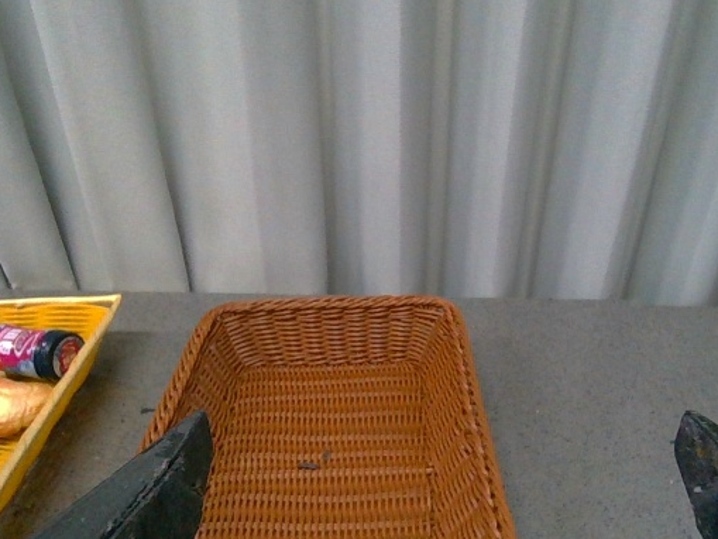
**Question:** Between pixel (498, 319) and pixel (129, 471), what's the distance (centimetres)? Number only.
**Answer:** 60.6

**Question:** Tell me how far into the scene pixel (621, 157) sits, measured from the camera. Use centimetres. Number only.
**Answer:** 60.4

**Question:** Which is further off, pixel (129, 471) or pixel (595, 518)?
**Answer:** pixel (595, 518)

